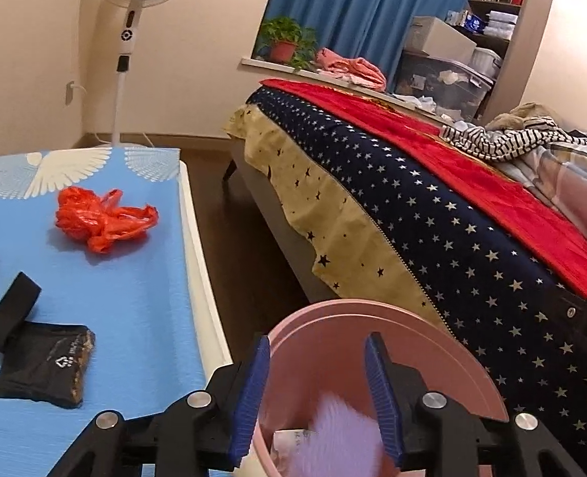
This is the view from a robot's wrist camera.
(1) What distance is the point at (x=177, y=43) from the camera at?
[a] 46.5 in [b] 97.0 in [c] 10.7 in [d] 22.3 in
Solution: [a] 46.5 in
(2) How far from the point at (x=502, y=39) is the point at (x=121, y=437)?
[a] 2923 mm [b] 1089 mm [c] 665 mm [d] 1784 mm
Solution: [a] 2923 mm
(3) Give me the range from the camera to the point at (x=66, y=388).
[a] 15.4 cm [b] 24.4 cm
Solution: [a] 15.4 cm
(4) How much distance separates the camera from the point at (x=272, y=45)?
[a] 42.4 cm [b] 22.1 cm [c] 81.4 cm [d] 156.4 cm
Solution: [d] 156.4 cm
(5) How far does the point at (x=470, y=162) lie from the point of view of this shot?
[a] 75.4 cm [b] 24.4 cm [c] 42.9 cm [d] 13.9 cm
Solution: [c] 42.9 cm
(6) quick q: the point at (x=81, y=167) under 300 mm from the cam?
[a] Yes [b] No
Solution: [b] No
